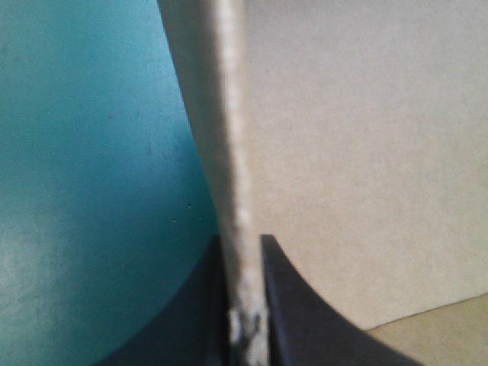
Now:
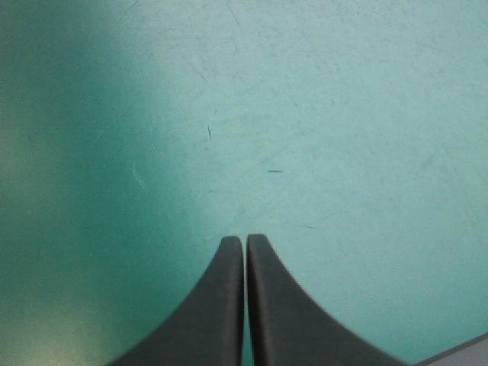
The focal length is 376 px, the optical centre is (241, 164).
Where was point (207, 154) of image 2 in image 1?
out of view
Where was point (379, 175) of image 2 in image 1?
out of view
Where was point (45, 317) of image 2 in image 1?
out of view
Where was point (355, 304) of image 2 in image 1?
out of view
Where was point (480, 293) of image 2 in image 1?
out of view
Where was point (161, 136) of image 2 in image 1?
out of view
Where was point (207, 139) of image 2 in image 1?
out of view
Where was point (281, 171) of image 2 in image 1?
out of view
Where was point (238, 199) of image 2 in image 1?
out of view
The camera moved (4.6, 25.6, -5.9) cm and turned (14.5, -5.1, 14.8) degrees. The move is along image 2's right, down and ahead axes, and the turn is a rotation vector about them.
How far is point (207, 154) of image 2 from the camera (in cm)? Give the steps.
Match in image 1: out of view, so can't triangulate
Estimated depth ≈ 24.5 cm
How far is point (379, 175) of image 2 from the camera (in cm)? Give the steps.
Match in image 1: out of view, so can't triangulate
Estimated depth ≈ 24.4 cm
